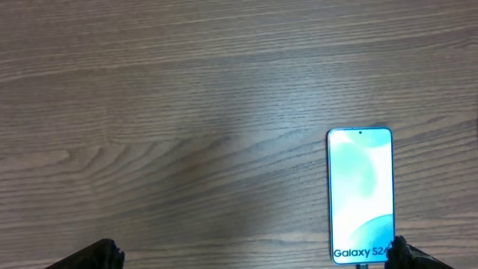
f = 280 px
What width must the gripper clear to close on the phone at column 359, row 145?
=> roughly 74 mm
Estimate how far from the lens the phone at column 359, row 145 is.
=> Close to 325 mm.
